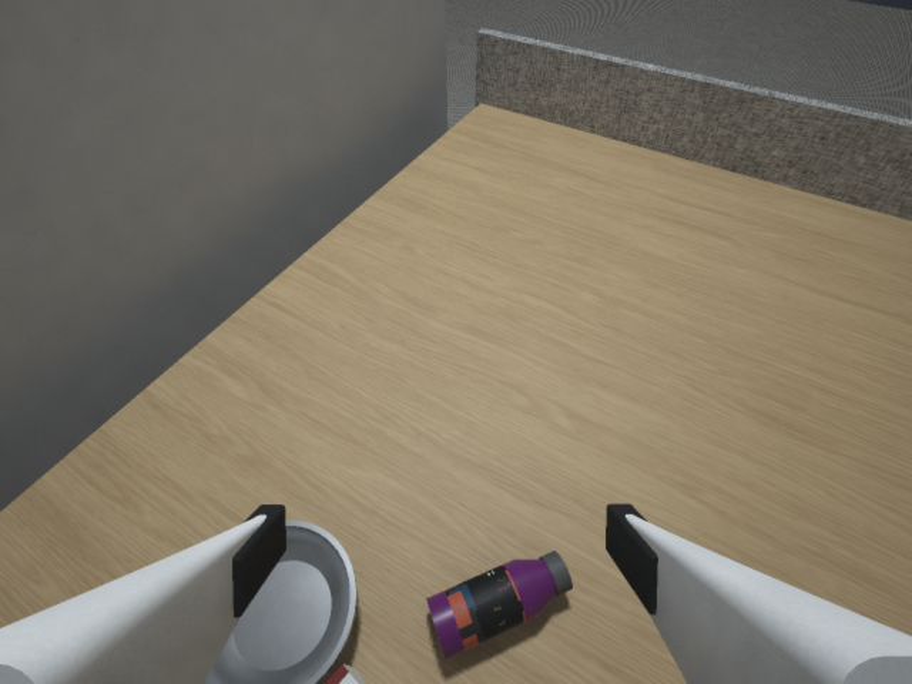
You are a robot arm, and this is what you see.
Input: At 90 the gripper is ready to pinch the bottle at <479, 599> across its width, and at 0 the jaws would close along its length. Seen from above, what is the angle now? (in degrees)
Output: 21
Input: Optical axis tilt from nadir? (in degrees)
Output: 38
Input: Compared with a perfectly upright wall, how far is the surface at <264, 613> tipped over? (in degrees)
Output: 90
